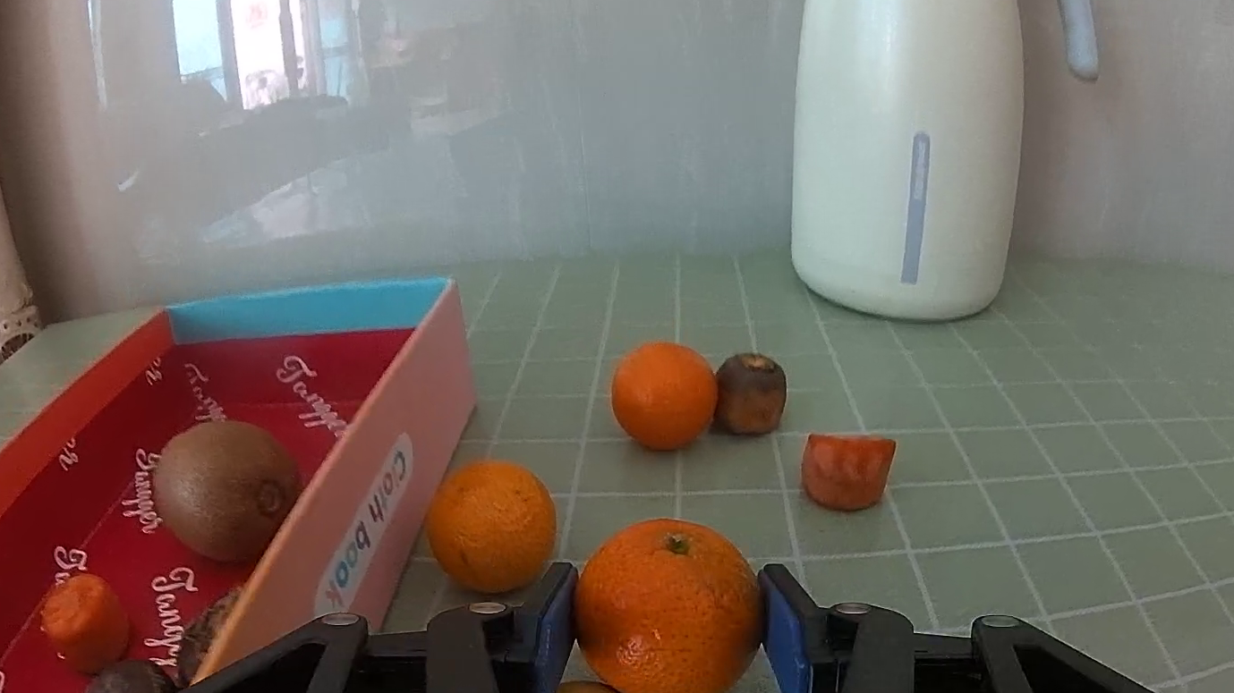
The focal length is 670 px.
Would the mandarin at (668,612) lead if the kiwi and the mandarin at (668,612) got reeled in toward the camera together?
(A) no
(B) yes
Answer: B
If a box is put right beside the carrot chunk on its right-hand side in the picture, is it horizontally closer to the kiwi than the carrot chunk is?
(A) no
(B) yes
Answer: A
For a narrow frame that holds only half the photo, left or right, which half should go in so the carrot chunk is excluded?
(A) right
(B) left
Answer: B
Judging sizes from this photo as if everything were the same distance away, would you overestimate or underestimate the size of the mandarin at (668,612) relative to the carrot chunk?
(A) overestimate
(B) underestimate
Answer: A
